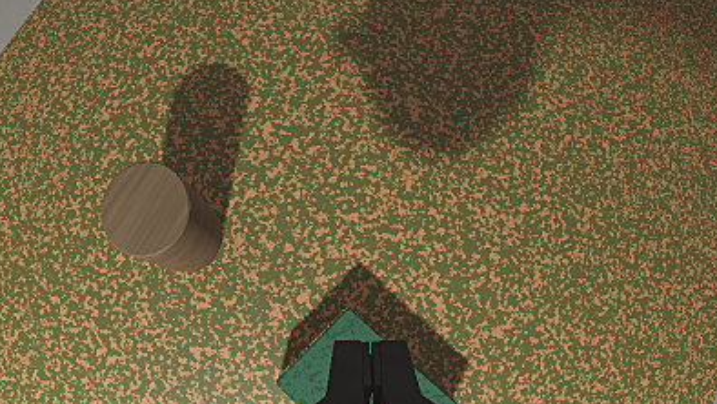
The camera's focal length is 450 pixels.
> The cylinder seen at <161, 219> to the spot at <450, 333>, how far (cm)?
Roughly 19.1 centimetres
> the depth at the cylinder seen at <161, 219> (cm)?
Roughly 20.0 centimetres
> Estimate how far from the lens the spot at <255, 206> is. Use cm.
Roughly 28.8 centimetres
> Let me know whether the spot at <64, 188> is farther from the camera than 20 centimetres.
Yes
